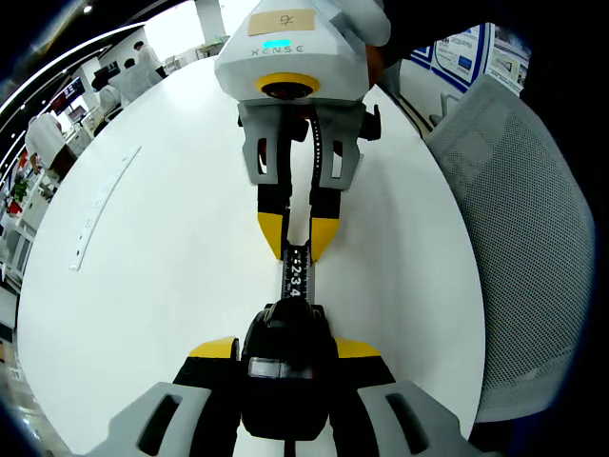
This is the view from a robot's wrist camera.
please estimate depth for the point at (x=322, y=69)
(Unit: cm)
Roughly 6.0 cm.
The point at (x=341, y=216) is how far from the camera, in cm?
Roughly 20.1 cm.
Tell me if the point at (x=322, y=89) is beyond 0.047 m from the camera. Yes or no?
Yes.
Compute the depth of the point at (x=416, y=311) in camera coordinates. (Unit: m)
Roughly 0.151 m.
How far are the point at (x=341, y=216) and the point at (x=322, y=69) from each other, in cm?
Roughly 15.3 cm.
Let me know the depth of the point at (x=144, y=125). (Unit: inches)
Roughly 16.9 in.
